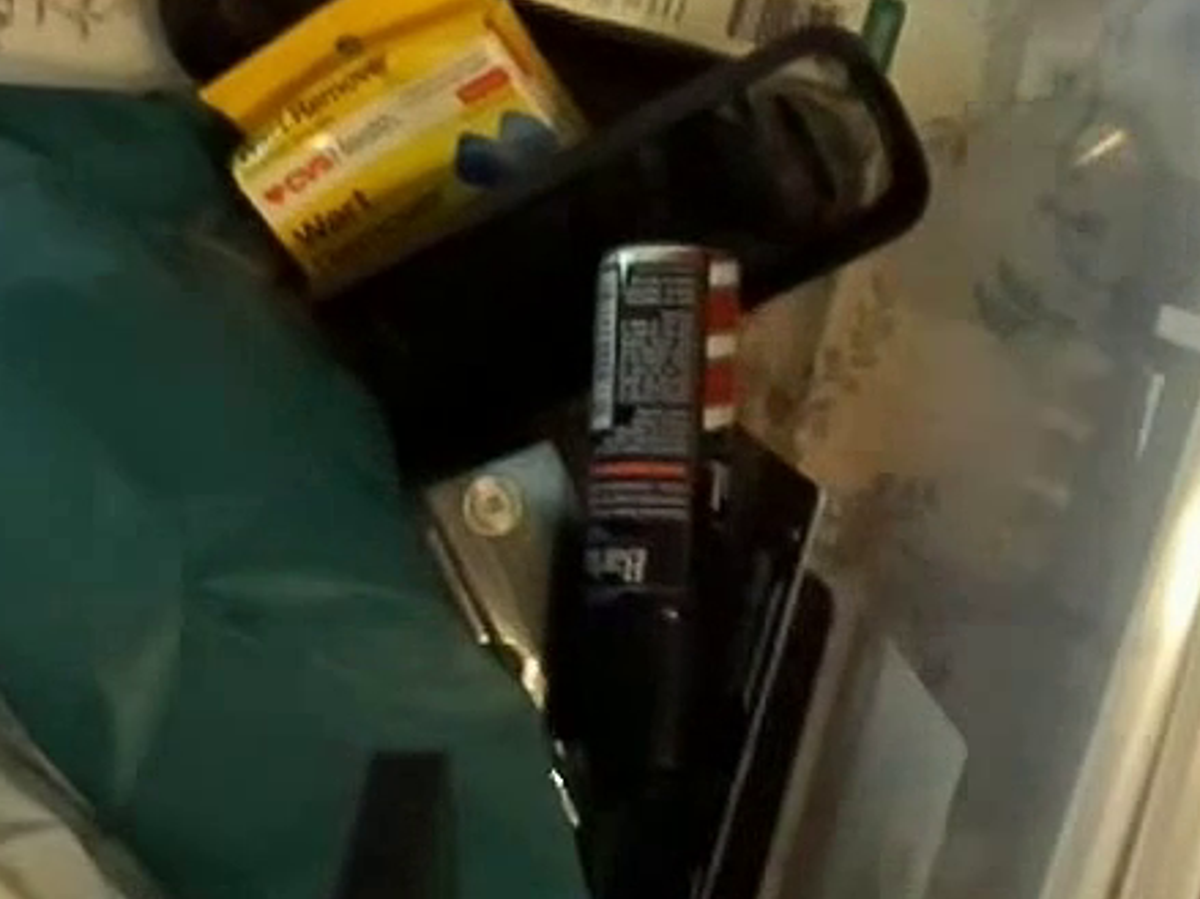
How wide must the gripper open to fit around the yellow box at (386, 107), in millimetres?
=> 60 millimetres.
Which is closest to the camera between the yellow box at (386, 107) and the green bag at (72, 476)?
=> The green bag.
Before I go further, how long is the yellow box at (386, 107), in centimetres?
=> 8.5 centimetres.
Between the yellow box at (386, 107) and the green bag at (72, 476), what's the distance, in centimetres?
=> 23.0 centimetres.
